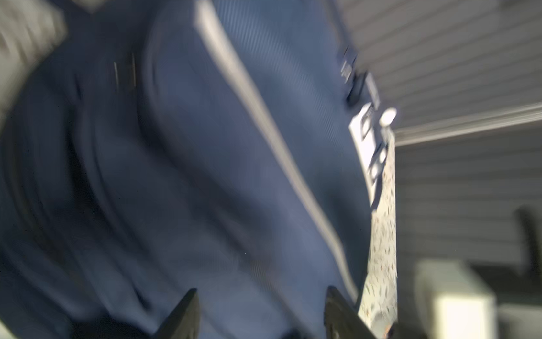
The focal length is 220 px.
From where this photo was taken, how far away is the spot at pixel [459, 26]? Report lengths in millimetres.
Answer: Its depth is about 488 mm.
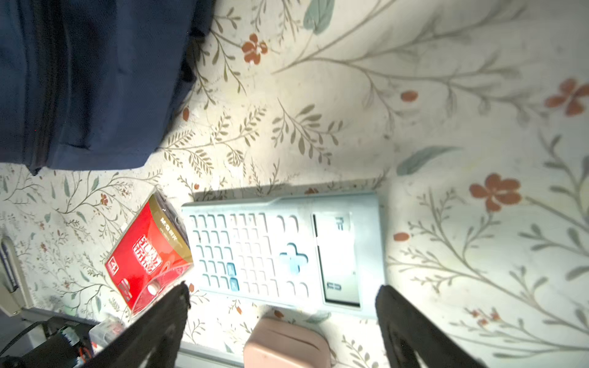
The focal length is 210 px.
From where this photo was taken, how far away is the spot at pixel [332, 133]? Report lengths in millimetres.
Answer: Its depth is about 134 mm.
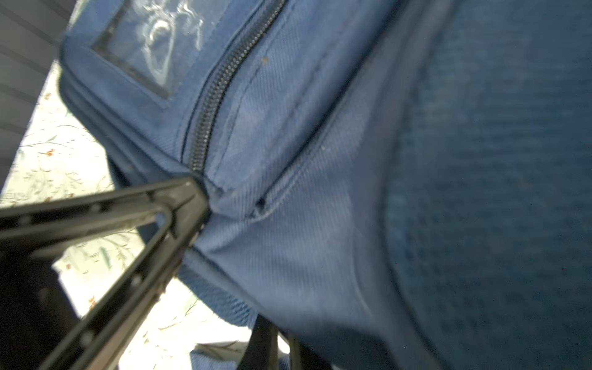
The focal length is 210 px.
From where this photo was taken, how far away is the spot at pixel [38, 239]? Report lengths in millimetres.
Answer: Its depth is about 62 mm.
